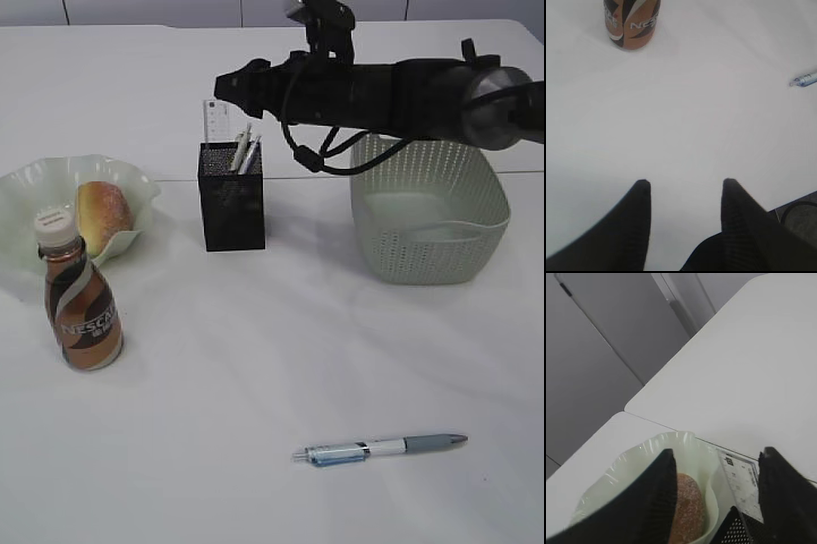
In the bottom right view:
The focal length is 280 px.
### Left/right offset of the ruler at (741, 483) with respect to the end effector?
right by 0.6 in

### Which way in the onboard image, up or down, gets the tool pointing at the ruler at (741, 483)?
down

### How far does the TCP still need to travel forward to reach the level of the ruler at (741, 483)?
1.1 in

